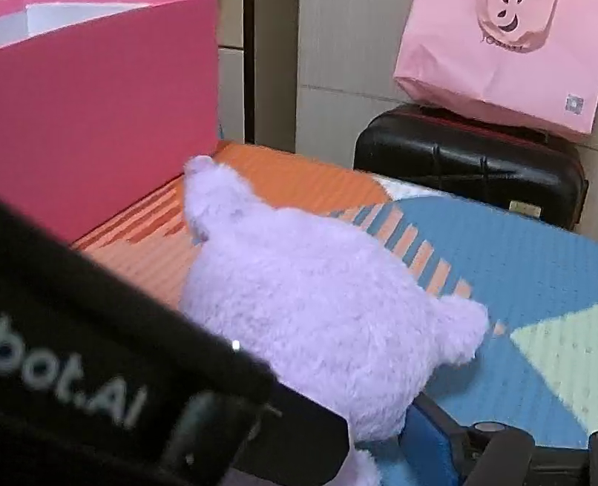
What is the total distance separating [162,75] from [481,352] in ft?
0.728

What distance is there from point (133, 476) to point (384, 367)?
3.44 inches

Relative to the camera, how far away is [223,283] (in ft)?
0.420

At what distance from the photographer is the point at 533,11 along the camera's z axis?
734 millimetres

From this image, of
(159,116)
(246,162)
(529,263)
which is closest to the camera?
(529,263)

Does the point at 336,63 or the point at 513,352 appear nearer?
the point at 513,352

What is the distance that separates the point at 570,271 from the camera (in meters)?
0.272

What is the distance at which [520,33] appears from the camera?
74.4 centimetres

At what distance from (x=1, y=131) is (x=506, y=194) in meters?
0.695

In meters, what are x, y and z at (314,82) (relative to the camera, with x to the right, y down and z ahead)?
(0.032, -0.315, 1.057)

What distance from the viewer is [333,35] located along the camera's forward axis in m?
0.993

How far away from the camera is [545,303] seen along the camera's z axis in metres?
0.246

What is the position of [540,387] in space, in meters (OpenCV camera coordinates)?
(0.095, 0.056, 0.198)

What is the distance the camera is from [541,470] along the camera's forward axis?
0.089 metres

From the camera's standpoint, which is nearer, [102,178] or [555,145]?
[102,178]

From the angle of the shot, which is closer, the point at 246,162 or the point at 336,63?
the point at 246,162

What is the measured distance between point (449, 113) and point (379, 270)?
796mm

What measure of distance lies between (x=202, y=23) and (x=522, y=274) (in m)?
0.232

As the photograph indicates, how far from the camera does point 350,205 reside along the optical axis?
1.037 feet

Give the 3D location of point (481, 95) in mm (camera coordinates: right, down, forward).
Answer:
(273, -223, 777)

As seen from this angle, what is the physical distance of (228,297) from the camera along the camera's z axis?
12.6cm

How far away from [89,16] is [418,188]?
0.270 meters

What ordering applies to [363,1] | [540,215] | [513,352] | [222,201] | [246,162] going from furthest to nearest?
[363,1]
[540,215]
[246,162]
[513,352]
[222,201]
